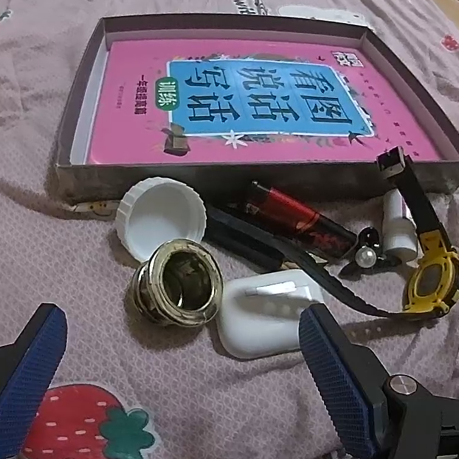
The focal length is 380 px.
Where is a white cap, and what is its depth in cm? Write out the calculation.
Pixel: (160, 211)
Edges: (116, 230), (201, 200)
Size in the image = sqrt((201 - 116)^2 + (230 - 200)^2) = 90 px
Real size ≈ 5.1 cm
Depth = focal length * real size / size in the image = 380 * 5.1 / 90 = 21.5 cm
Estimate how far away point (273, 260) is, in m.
0.216
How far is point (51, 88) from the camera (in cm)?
31.1
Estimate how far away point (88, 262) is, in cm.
20.9
